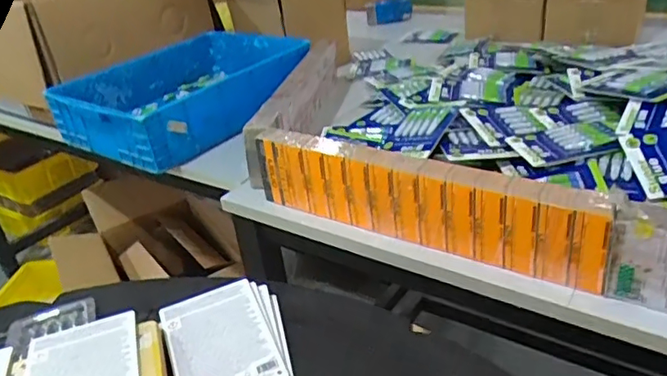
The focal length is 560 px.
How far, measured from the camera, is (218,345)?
645mm

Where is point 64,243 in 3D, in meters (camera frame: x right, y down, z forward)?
(-0.701, 0.146, 1.456)

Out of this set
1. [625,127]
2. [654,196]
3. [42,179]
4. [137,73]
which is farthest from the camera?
[42,179]

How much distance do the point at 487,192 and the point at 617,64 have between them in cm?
54.7

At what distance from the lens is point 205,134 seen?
1.101 metres

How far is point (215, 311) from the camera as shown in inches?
27.06

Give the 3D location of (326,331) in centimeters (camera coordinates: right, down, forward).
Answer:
(-0.8, 17.2, 67.0)

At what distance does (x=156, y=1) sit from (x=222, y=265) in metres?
0.651

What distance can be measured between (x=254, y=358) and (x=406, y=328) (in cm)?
18.3

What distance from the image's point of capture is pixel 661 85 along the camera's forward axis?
89.2 centimetres

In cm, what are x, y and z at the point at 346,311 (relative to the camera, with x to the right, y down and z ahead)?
(1.7, 15.4, 69.8)

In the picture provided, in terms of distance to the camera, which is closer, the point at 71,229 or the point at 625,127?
the point at 625,127

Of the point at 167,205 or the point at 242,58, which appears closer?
the point at 242,58

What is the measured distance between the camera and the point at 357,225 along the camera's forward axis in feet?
2.740

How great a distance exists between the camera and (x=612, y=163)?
0.799 metres

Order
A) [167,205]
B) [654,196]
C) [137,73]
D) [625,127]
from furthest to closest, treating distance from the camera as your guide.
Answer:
1. [167,205]
2. [137,73]
3. [625,127]
4. [654,196]

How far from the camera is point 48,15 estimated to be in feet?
3.810

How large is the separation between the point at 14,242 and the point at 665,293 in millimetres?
2433

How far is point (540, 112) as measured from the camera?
946mm

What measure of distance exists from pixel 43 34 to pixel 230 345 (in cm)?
89.4

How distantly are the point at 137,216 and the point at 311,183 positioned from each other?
0.976 meters

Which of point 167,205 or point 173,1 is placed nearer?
point 173,1

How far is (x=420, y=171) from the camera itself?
28.89 inches
